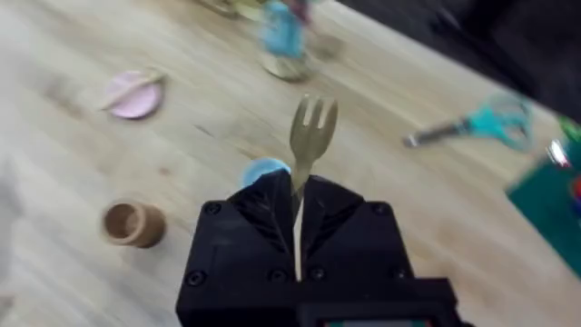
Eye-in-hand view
In terms of distance from the camera, by what margin does the spot at x=254, y=66 exceed the spot at x=101, y=248?
Answer:
around 8.1 centimeters
what is distance of the spot at x=516, y=97 to the camera
Answer:
around 52.7 centimeters
Find the distance between the spot at x=123, y=92 and the camera.
Answer:
around 51.5 centimeters
How much distance separates the camera from the spot at x=441, y=114?
Answer:
around 52.1 centimeters
What's the z-distance of the spot at x=391, y=133 from the camera?
Answer:
around 51.1 centimeters
From this vantage point, how far off is the spot at x=89, y=123?
Answer:
around 51.1 centimeters
Determine the distance from the spot at x=391, y=133 to the spot at x=441, y=114.
Answer:
around 8.7 centimeters
